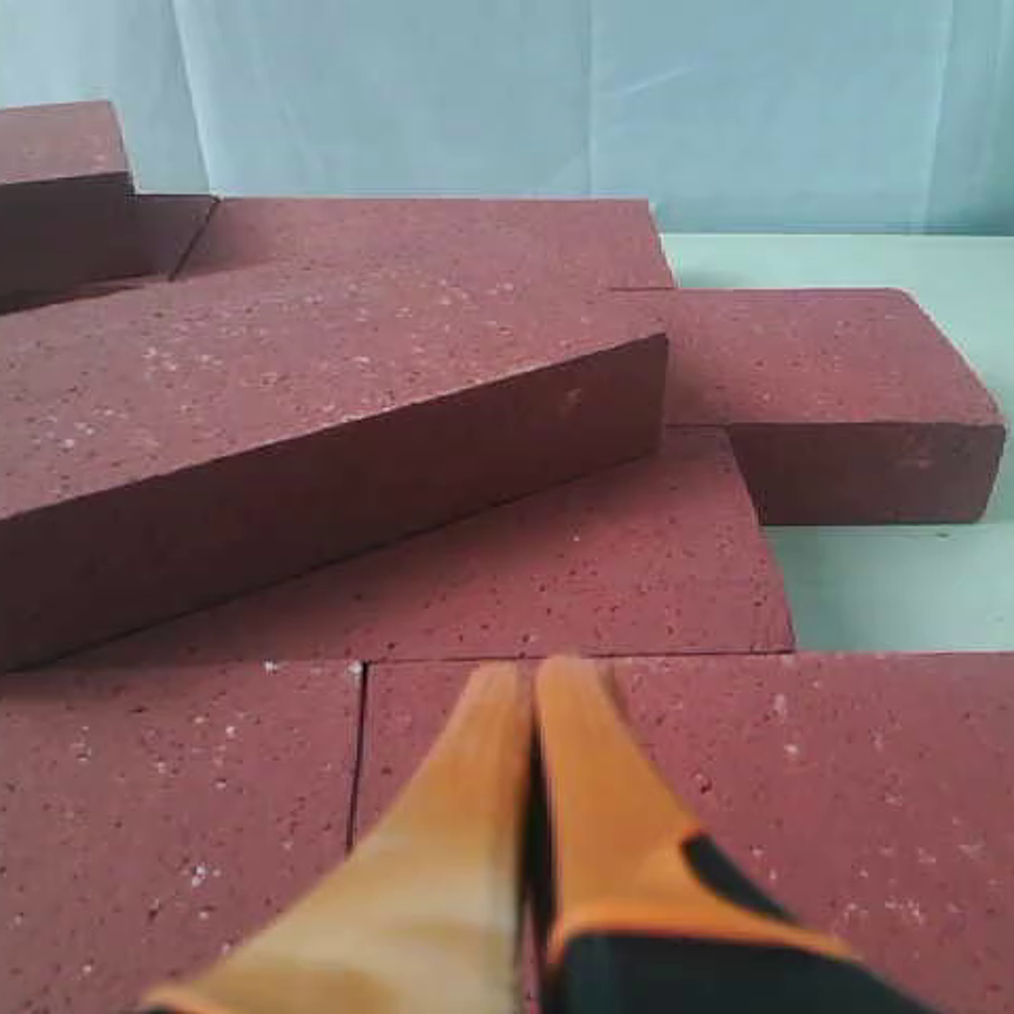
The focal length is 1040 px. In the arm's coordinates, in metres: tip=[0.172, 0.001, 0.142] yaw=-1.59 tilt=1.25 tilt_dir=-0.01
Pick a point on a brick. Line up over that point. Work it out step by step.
Brick: pixel (108, 465)
Where the gripper would land: below the image
Gap right in the image ≈ -0.115 m
Gap up in the image ≈ 0.145 m
Image right, in the arm's axes = (cos(yaw), sin(yaw)) = (cos(-1.59), sin(-1.59)) = (-0.019, -1.000)
Image up, in the arm's axes = (-sin(yaw), cos(yaw)) = (1.000, -0.019)
Move = gap right × image right + gap up × image up = -0.115 × (-0.019, -1.000) + 0.145 × (1.000, -0.019) = (0.147, 0.112) m
Target = tip + move = (0.172, 0.001) + (0.147, 0.112) = (0.319, 0.113) m
Length of the move = √(0.147² + 0.112²) = 0.185 m
Already lined up (within 0.02 m)? 0.185 ≥ 0.02, so no
